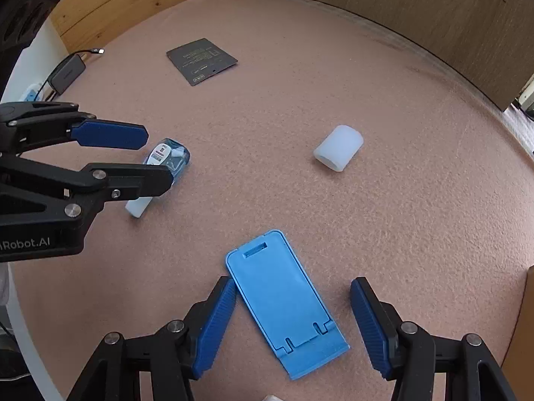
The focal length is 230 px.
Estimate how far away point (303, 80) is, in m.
0.17
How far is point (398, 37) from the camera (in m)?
0.22
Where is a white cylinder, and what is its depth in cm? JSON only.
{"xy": [338, 148], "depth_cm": 13.9}
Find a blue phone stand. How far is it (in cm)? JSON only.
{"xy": [284, 299], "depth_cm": 11.6}
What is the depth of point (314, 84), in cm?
17.2
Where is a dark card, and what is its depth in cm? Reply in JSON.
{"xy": [202, 60], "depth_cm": 18.2}
